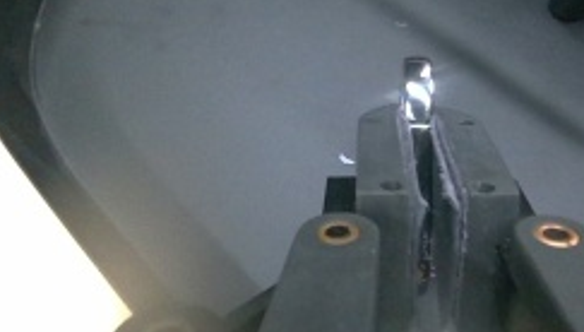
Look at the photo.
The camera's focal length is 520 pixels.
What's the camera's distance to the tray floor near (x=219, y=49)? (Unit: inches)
6.6

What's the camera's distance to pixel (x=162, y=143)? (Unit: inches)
6.3

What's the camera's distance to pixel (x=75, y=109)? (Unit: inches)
6.6

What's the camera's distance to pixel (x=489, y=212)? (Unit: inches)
2.9

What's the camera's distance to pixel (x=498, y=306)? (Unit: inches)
3.0

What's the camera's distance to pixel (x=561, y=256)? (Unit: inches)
2.5

